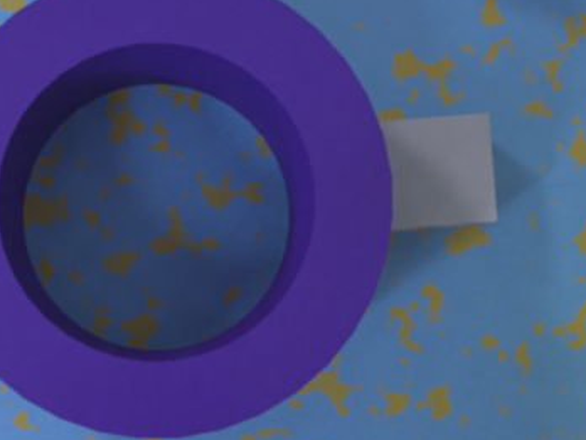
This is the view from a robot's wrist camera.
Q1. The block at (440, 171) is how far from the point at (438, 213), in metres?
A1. 0.011 metres.

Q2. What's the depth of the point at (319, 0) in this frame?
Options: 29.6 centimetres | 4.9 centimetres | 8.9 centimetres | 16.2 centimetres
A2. 29.6 centimetres

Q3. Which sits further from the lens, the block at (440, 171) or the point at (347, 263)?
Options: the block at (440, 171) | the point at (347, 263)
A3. the block at (440, 171)

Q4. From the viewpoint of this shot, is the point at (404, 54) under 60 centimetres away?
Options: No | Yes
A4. Yes

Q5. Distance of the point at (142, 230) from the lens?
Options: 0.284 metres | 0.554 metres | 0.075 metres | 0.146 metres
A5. 0.284 metres

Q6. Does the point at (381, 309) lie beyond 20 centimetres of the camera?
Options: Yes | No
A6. Yes

